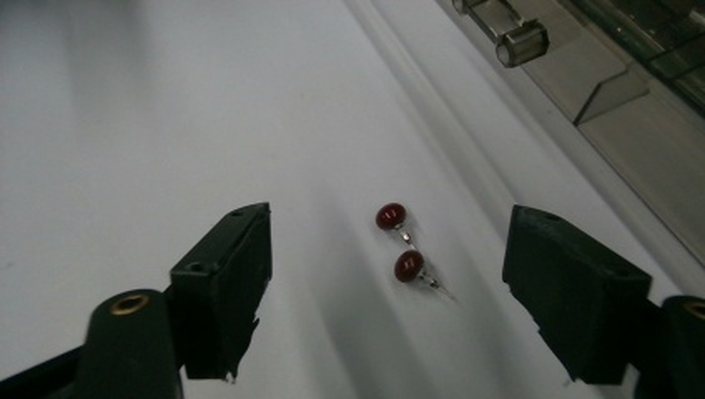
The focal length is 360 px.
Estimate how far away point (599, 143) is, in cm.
13.4
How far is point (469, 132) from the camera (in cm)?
14.5
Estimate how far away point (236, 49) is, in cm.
18.6
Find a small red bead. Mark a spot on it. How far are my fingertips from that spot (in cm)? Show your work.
Where the fingertips would meet: pixel (380, 220), depth ≈ 11.2 cm
Small red bead: pixel (409, 261), depth ≈ 12.1 cm
Ahead = object depth − fingertip depth = 12.1 − 11.2 = 0.9 cm
Right of the fingertips ≈ 1.1 cm
Down from the fingertips ≈ 1.4 cm
Straight-line distance = √(ahead² + right² + down²) = √(0.9² + 1.1² + 1.4²) = 2.0 cm
